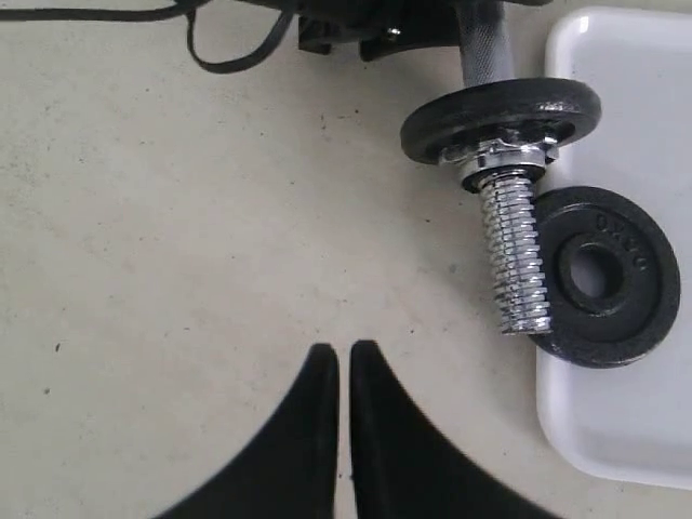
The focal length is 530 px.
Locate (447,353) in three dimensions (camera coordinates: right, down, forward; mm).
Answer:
(55, 62, 285)

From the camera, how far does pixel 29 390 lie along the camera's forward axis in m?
0.285

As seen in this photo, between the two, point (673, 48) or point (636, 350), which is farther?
point (673, 48)

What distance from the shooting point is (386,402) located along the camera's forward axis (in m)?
0.088

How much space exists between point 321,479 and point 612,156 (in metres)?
0.301

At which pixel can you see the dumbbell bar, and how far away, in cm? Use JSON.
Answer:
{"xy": [518, 261], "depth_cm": 22.6}

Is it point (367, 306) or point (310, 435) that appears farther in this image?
point (367, 306)

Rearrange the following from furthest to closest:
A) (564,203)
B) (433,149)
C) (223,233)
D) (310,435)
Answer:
(223,233)
(564,203)
(433,149)
(310,435)

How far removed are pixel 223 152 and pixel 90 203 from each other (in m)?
0.082

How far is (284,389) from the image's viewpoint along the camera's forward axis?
0.925 ft

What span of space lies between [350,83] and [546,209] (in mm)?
140

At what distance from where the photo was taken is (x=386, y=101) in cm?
32.8

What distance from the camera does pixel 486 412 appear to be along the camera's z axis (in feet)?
0.906

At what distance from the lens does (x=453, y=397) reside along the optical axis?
279 mm

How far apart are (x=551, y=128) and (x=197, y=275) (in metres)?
0.197

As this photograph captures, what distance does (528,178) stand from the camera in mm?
233

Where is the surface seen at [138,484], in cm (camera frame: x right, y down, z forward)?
(-10.3, 12.5, 27.1)

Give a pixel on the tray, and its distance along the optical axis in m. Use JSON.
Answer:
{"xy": [627, 427], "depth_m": 0.272}

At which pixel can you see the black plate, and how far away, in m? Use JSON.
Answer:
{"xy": [640, 308], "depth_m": 0.268}

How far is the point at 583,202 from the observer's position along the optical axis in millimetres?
279
